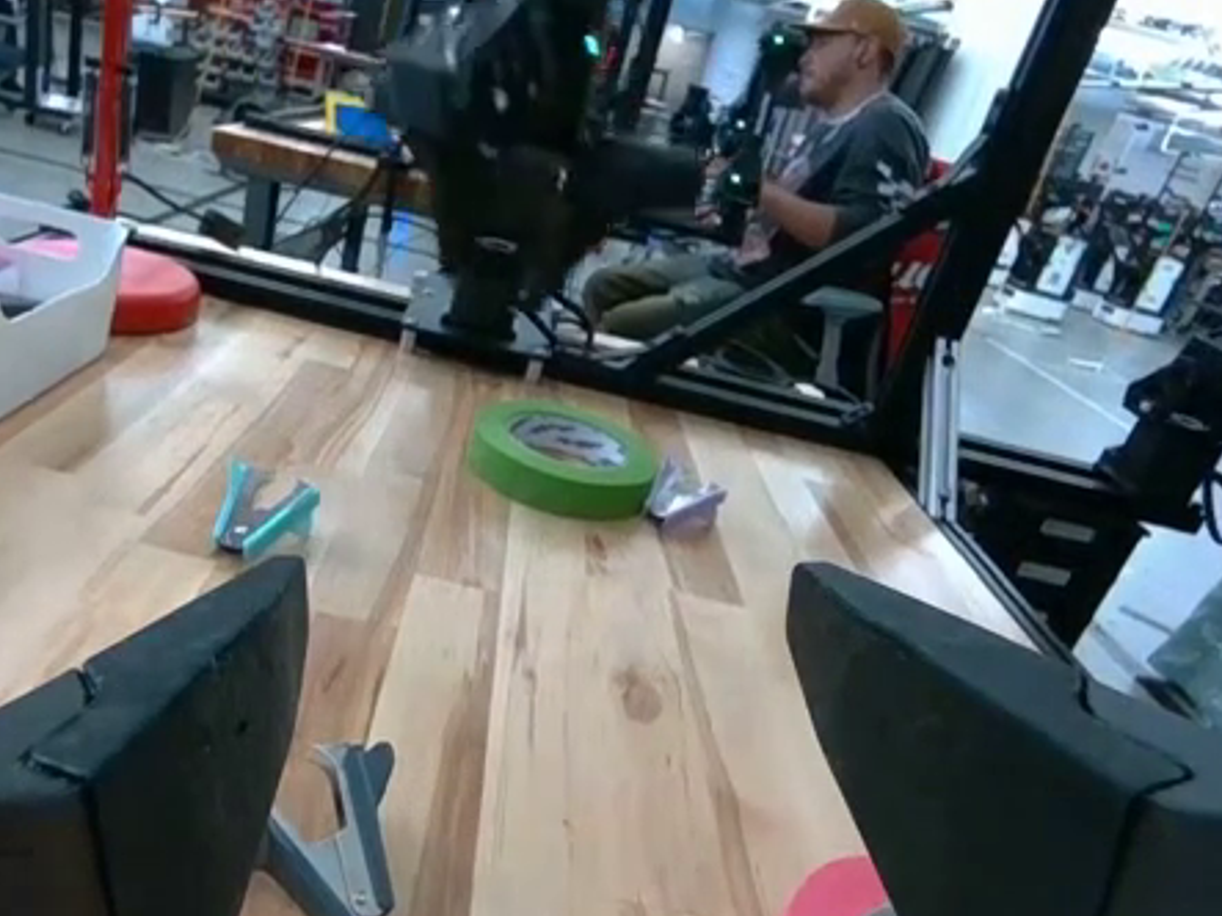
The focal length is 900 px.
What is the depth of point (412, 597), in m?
0.422
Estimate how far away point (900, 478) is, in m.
0.749
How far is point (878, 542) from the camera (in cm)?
61.4
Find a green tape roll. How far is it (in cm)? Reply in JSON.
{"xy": [558, 456], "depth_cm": 55.9}
